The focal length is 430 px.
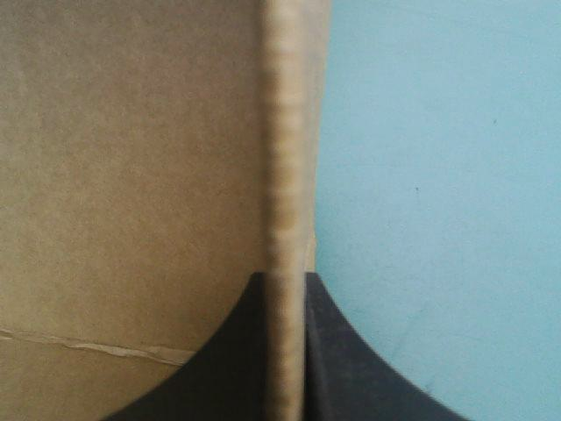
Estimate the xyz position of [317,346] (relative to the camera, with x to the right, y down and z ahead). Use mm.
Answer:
(7, 29, 82)

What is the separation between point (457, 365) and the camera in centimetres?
31.0

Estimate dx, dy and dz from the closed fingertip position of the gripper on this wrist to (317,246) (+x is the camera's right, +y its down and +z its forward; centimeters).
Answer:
(2.9, 1.2, 21.9)

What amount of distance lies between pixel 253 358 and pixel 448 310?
282 mm

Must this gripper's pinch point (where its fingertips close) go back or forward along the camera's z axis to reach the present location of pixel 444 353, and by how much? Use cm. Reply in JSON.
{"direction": "forward", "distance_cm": 19.0}

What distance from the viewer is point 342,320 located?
0.303ft

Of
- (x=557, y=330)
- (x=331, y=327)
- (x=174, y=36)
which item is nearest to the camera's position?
(x=331, y=327)

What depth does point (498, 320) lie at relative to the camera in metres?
0.316

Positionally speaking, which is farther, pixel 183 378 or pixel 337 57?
pixel 337 57

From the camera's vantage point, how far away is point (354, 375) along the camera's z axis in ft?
0.237

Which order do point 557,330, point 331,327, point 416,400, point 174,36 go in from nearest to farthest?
point 416,400 → point 331,327 → point 174,36 → point 557,330

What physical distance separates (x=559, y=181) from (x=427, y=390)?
0.623ft

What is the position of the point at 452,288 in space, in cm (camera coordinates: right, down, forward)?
(12.9, 7.3, 32.5)

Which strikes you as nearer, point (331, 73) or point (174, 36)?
point (174, 36)

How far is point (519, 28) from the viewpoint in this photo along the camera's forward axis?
0.382m

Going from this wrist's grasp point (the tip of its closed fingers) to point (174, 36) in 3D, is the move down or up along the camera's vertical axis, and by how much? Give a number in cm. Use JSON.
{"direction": "up", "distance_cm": 9.9}

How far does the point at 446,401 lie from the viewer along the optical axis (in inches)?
11.98

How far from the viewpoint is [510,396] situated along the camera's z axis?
30.0 cm

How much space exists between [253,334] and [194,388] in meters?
0.021

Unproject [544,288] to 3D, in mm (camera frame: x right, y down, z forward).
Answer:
(193, 71, 318)

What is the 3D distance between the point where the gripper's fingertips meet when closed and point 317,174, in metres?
0.242

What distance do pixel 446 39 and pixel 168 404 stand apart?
396mm

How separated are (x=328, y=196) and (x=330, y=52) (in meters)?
0.134

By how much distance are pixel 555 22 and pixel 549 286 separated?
0.230 meters

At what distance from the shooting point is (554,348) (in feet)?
1.003

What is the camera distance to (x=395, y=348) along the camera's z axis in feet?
1.038
